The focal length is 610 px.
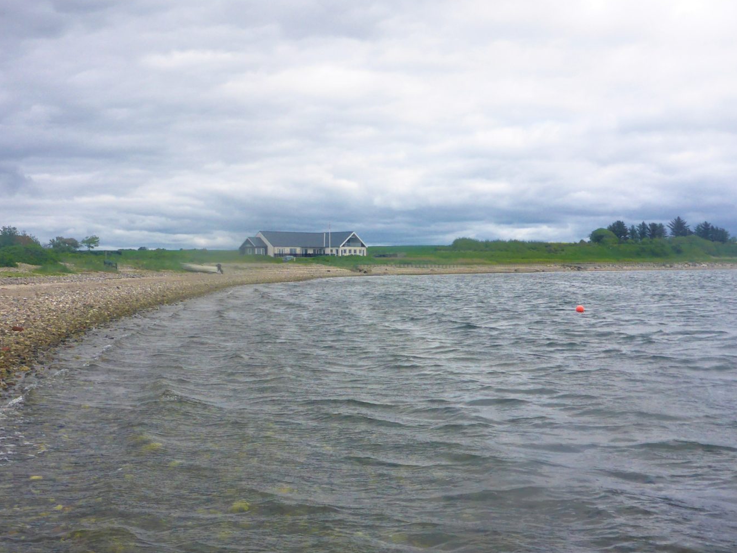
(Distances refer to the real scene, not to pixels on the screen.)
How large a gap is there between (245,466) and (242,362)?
790cm

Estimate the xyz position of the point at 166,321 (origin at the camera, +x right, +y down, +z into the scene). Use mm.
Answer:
(-8171, 1841, 23874)

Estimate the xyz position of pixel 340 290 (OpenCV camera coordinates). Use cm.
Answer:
(-263, 133, 5459)

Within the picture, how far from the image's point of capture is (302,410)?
10315mm

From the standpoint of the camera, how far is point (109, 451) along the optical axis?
7631mm

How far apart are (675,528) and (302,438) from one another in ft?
15.4

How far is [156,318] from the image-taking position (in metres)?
24.9

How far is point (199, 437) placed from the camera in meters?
8.45

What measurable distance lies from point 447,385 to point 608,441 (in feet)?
14.6

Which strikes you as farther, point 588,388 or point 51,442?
point 588,388

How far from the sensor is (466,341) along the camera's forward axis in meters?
20.7

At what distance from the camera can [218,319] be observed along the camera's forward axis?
84.1 ft

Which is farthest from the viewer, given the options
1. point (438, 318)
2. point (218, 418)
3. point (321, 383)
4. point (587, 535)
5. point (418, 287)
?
point (418, 287)

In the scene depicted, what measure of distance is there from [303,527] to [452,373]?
910 cm

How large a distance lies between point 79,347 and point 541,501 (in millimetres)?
13599

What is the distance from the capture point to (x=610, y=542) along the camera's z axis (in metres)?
5.60

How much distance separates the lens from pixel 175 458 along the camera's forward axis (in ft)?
24.5

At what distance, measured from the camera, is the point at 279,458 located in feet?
24.9

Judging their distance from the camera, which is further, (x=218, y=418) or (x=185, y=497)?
(x=218, y=418)

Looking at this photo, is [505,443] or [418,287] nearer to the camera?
[505,443]

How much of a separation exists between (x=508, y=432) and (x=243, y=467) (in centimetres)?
417

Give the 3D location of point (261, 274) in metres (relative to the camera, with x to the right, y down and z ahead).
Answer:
(-13.38, -0.16, 74.33)

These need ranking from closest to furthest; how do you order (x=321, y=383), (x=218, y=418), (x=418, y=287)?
(x=218, y=418) < (x=321, y=383) < (x=418, y=287)
